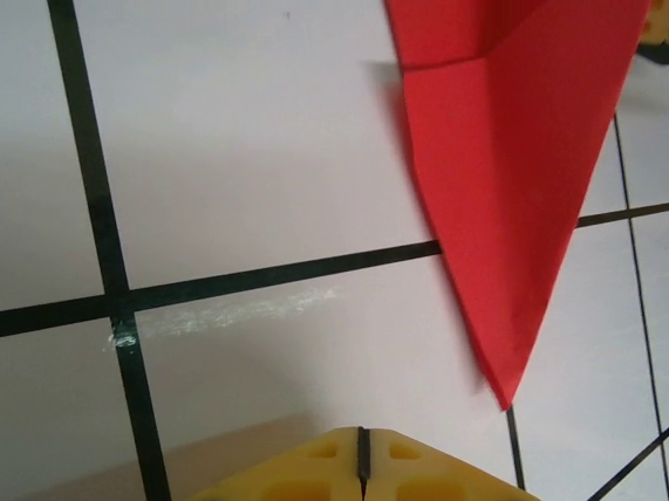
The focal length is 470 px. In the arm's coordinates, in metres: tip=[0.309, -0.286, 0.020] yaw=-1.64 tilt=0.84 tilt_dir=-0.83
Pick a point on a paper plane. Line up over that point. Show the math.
Paper plane: at (512, 176)
Spot straight below the gripper: (329, 440)
Gap right in the picture ~ 0.059 m
Gap up in the picture ~ 0.070 m
Picture right, in the arm's axes = (cos(yaw), sin(yaw)) = (cos(-1.64), sin(-1.64)) = (-0.069, -0.998)
Picture up, in the arm's axes = (-sin(yaw), cos(yaw)) = (0.998, -0.069)
Move = gap right * picture right + gap up * picture up = 0.059 * (-0.069, -0.998) + 0.070 * (0.998, -0.069) = (0.066, -0.064) m
New position = tip + move = (0.309, -0.286) + (0.066, -0.064) = (0.375, -0.350) m
Length of the move = sqrt(0.066**2 + (-0.064)**2) = 0.092 m
Lined up before moving (within 0.02 m)? 0.092 >= 0.02, so no
